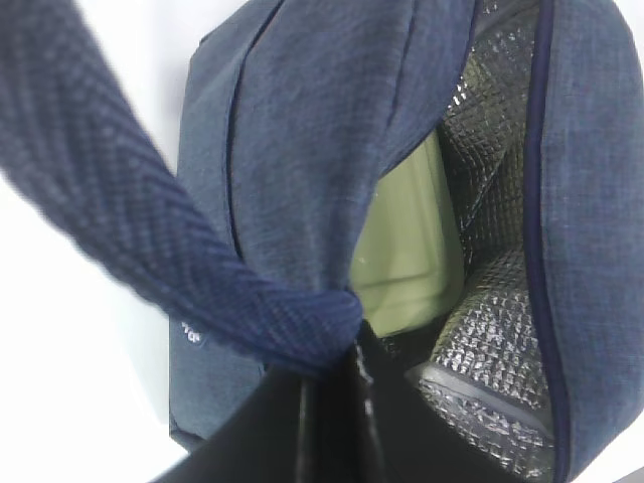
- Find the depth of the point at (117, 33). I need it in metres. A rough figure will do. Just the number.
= 0.26
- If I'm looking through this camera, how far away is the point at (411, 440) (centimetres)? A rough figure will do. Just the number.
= 8
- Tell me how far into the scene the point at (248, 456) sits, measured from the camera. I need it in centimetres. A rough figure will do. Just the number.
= 7
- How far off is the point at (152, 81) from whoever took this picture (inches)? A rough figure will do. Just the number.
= 10
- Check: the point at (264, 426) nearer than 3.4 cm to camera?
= no
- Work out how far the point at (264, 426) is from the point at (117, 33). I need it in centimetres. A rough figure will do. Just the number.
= 24
